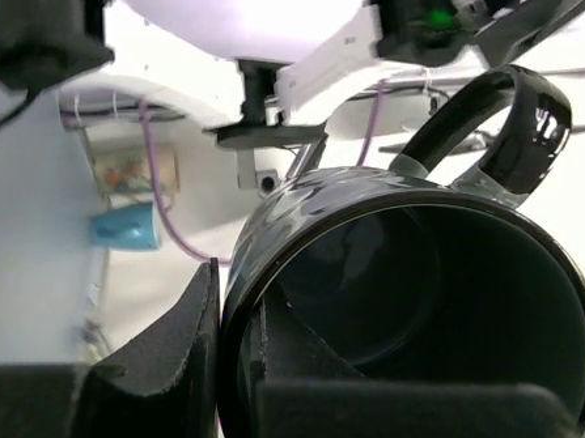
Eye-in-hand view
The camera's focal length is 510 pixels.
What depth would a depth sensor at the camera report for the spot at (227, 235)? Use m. 1.159 m
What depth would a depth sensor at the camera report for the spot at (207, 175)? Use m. 1.001 m
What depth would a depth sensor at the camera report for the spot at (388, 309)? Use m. 0.179 m
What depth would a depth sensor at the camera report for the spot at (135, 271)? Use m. 1.190 m
